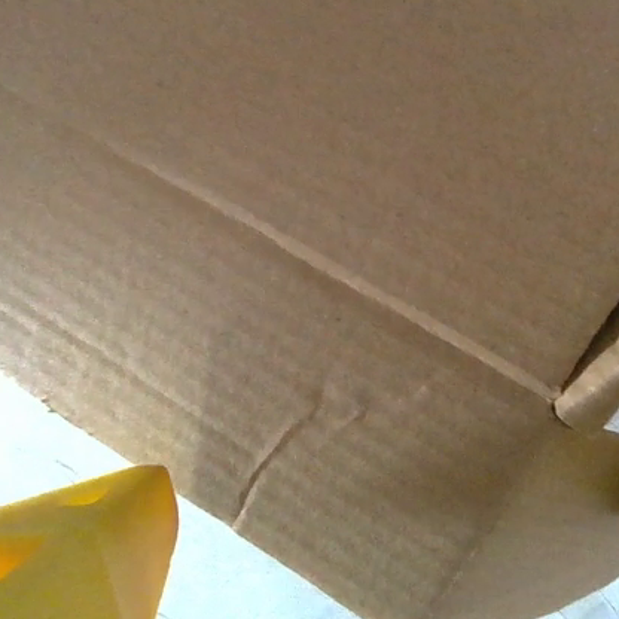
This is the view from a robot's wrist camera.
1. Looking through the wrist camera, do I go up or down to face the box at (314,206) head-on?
up
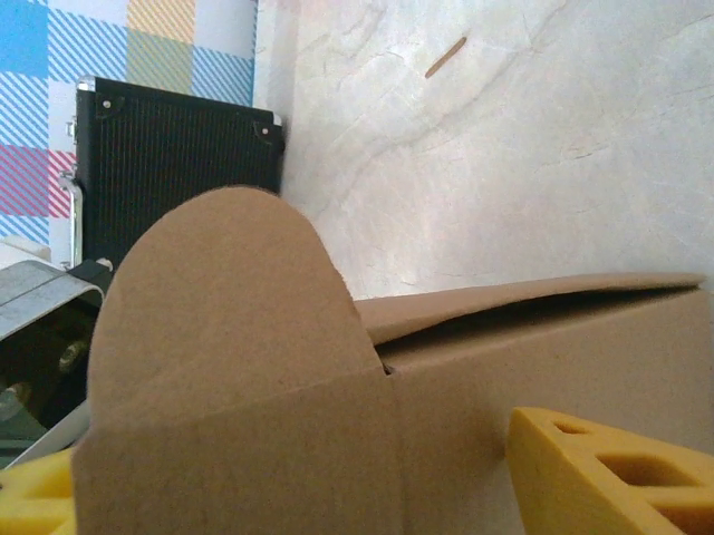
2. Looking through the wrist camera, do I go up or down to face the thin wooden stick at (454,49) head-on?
up
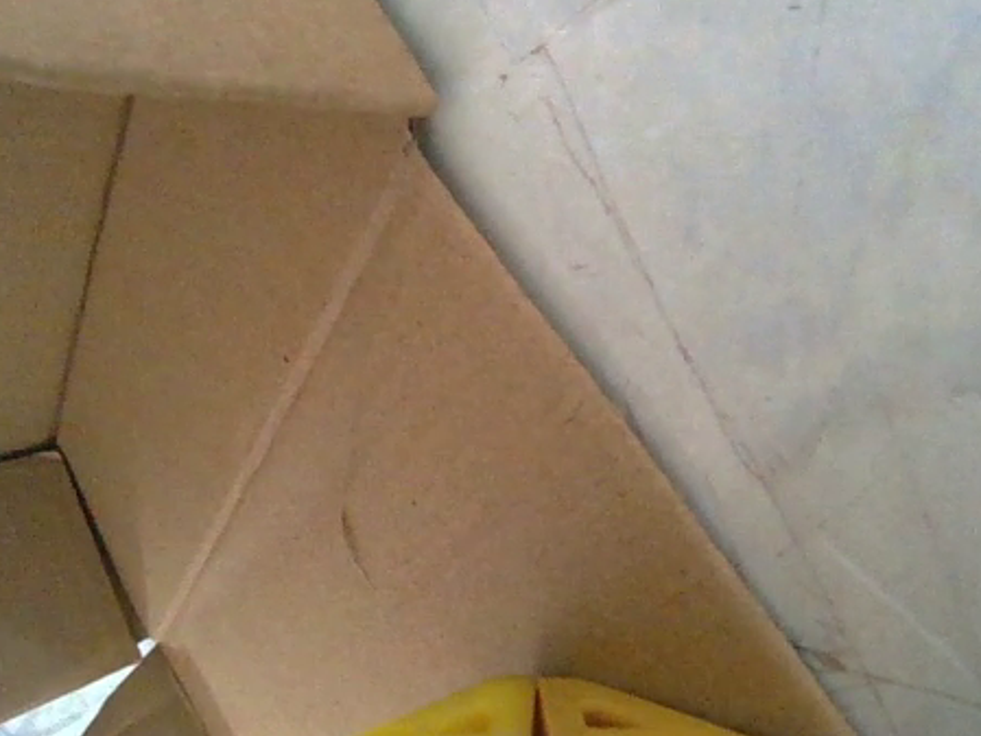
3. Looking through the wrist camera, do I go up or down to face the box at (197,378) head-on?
up
